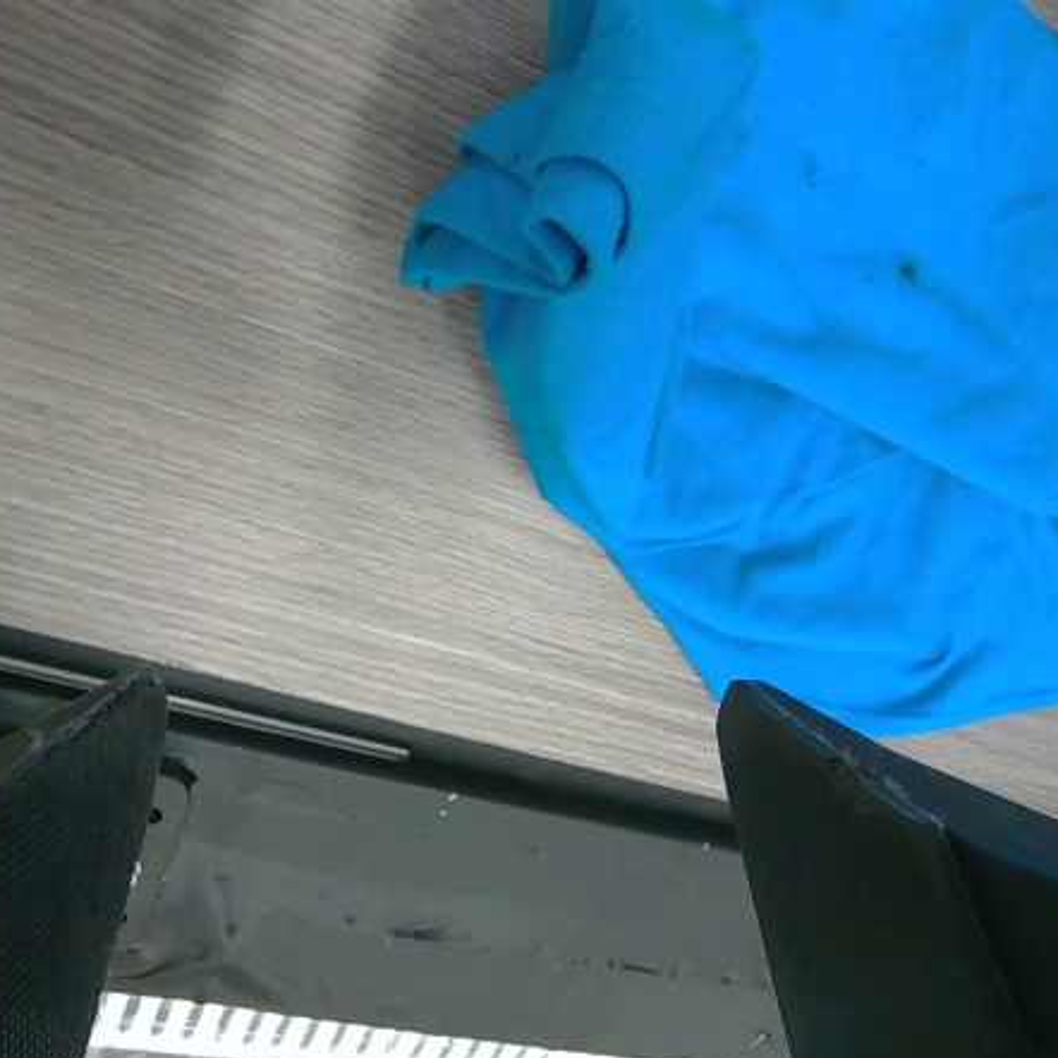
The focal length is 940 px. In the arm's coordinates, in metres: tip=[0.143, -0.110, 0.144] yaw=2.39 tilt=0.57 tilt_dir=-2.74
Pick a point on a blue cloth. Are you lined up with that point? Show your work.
Blue cloth: pixel (858, 286)
Going straight down, the gripper lands at: (340, 482)
Gap right in the picture: about 0.154 m
Gap up in the picture: about 0.054 m
Picture right, in the arm's axes = (cos(yaw), sin(yaw)) = (cos(2.39), sin(2.39)) = (-0.731, 0.683)
Picture up, in the arm's axes = (-sin(yaw), cos(yaw)) = (-0.683, -0.731)
Move = gap right * picture right + gap up * picture up = 0.154 * (-0.731, 0.683) + 0.054 * (-0.683, -0.731) = (-0.149, 0.066) m
Target = tip + move = (0.143, -0.110) + (-0.149, 0.066) = (-0.006, -0.044) m
Length of the move = sqrt((-0.149)^2 + 0.066^2) = 0.163 m
Lined up (within 0.02 m)? 0.163 >= 0.02, so no
